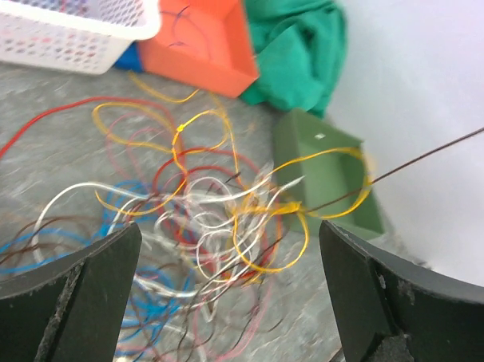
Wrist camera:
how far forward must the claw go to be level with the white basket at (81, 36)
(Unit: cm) 22.9 cm
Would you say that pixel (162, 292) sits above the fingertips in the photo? no
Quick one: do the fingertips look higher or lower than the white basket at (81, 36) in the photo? lower
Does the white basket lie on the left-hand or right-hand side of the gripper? left
